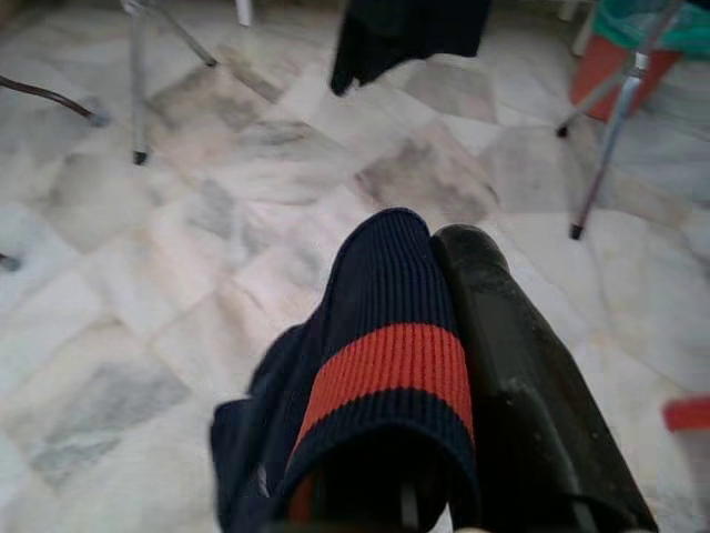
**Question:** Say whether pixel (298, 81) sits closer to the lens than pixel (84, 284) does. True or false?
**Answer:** False.

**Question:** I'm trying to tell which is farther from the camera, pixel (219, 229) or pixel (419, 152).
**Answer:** Pixel (419, 152).

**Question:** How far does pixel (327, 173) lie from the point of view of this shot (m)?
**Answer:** ~1.095 m.

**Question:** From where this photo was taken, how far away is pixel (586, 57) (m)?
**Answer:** ~1.204 m.

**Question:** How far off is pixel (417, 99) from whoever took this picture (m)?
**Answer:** ~1.277 m.

